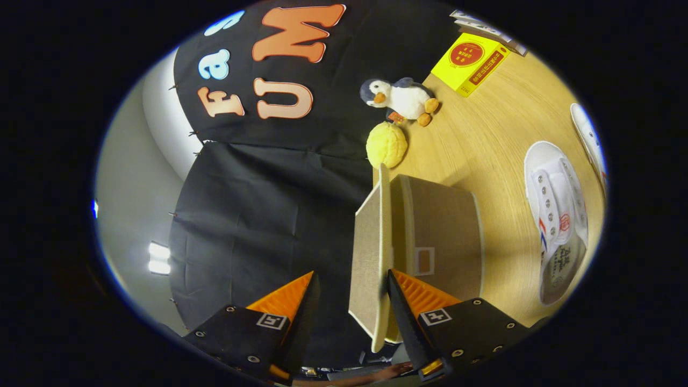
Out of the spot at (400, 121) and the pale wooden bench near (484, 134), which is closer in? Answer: the pale wooden bench near (484, 134)
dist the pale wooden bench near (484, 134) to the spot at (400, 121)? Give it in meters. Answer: ~0.31 metres
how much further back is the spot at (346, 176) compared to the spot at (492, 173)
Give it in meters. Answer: ~0.83 metres
